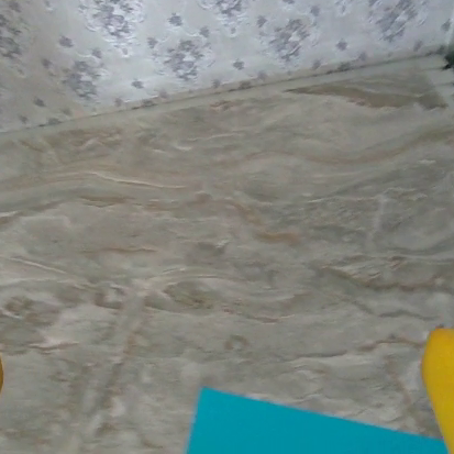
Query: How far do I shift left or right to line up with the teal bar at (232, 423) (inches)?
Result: 0.6 in right
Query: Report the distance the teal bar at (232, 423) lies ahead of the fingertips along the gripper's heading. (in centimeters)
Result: 10.5 cm
